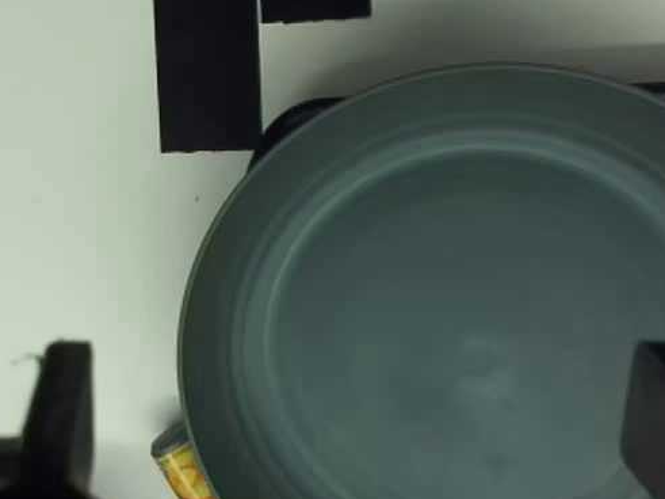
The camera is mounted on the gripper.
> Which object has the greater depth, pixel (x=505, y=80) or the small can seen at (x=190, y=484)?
small can seen at (x=190, y=484)
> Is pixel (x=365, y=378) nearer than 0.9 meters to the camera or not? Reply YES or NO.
YES
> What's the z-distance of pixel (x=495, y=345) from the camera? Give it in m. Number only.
0.459
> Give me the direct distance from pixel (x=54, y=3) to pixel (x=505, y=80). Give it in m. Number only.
0.223
